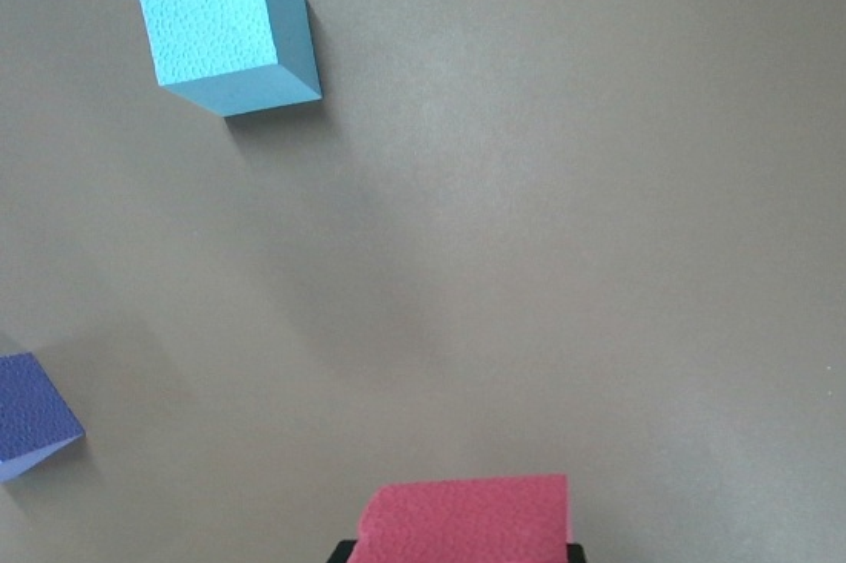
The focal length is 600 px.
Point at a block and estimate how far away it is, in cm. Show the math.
Pixel: (234, 52)
Edge pixels: (152, 55), (313, 55)
Size in the image = 313 - 152 = 161 px
True size: about 7.8 cm
Distance = focal length * true size / size in the image = 600 * 7.8 / 161 = 29.1 cm
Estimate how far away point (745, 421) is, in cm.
34.6
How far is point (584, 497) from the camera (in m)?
0.358
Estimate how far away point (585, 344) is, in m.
0.344
